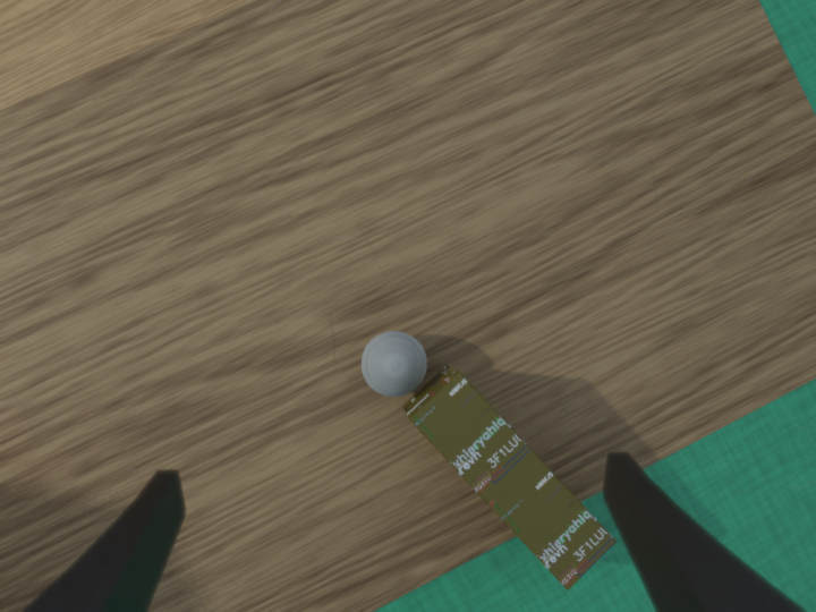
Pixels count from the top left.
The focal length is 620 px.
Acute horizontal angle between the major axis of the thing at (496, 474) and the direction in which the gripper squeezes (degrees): 49
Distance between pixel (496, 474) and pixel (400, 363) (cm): 9
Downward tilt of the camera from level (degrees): 86
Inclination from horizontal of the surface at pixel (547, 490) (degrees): 0
